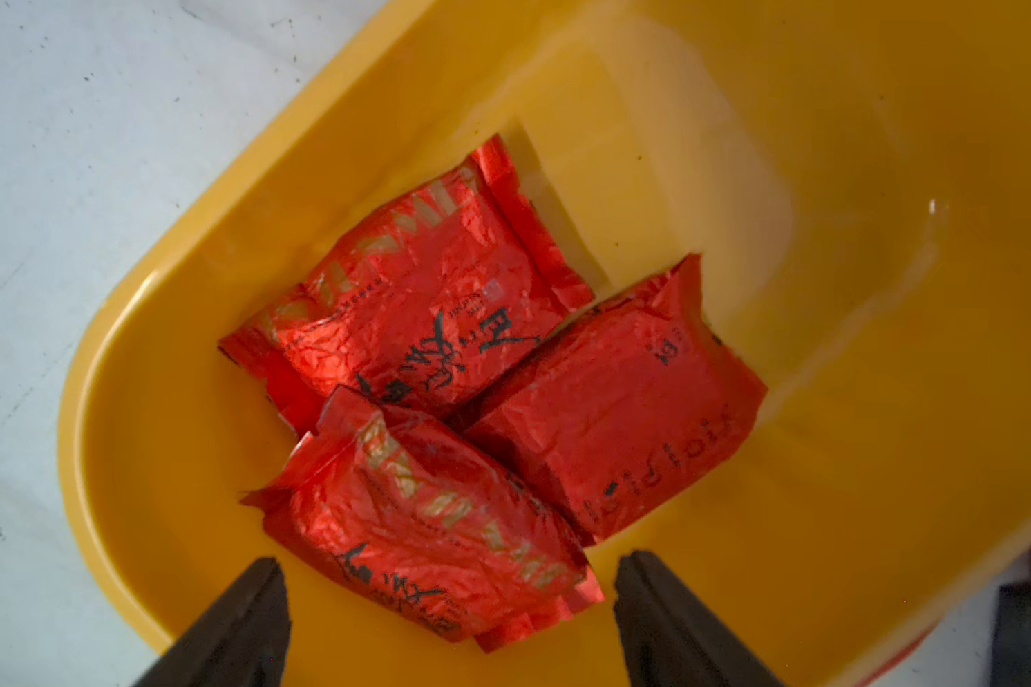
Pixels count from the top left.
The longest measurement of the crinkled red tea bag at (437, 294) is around 9.0 centimetres.
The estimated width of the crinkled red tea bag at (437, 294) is 5.7 centimetres.
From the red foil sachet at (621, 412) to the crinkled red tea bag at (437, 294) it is 6.4 centimetres.
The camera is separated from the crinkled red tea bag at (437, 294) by 13.2 centimetres.
